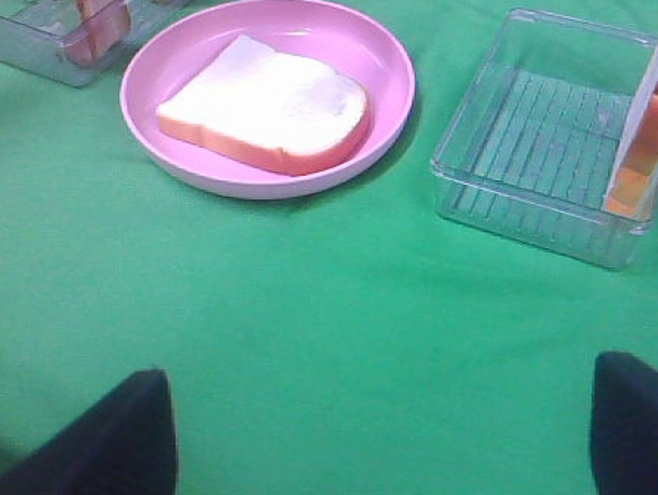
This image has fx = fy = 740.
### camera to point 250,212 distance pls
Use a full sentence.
In camera coordinates, point 250,212 has a depth of 0.482 meters.

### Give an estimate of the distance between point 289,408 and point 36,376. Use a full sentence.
The distance from point 289,408 to point 36,376 is 0.139 meters.

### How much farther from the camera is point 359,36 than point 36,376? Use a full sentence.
Relative to point 36,376, point 359,36 is further back by 0.157 meters.

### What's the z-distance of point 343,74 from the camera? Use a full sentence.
The camera sees point 343,74 at a depth of 0.553 meters.

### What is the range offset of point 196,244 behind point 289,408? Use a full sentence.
Compared with point 289,408, point 196,244 is farther from the lens by 0.073 meters.

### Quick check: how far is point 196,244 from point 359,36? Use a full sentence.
The real-world distance between point 196,244 and point 359,36 is approximately 0.221 meters.

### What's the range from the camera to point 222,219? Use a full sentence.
The distance from the camera to point 222,219 is 0.478 meters.

